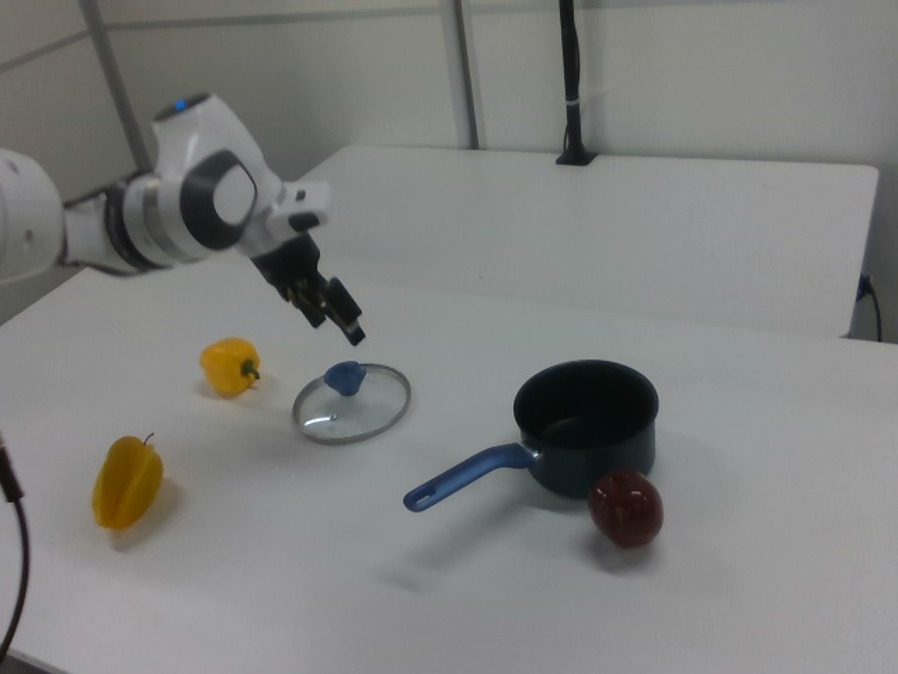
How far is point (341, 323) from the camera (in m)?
1.024
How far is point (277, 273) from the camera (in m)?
0.998
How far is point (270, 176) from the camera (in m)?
0.956
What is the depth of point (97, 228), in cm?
86.8
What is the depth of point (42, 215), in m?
0.659
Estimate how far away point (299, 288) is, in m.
1.047
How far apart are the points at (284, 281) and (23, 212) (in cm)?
38.7
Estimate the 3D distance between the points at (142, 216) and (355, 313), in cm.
27.7
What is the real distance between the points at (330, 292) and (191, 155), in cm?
22.8
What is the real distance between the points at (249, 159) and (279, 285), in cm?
16.1
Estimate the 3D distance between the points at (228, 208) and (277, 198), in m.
0.102
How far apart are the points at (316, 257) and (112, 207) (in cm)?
24.0
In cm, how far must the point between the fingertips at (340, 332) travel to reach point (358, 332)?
5.9
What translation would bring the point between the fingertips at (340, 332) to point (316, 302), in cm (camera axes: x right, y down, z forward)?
-2.0, -3.5, -7.2
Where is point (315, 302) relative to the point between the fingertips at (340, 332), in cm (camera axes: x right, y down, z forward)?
-2.1, -3.5, -7.2
